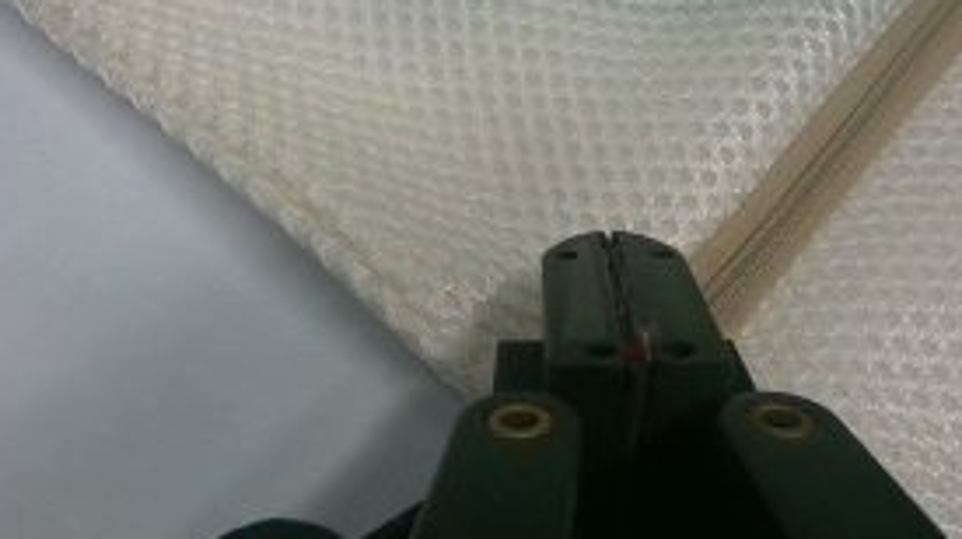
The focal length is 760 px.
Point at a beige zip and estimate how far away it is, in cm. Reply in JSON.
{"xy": [739, 264], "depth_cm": 10.8}
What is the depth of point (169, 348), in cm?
10.7
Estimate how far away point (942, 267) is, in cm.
11.6
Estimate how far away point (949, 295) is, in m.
0.11
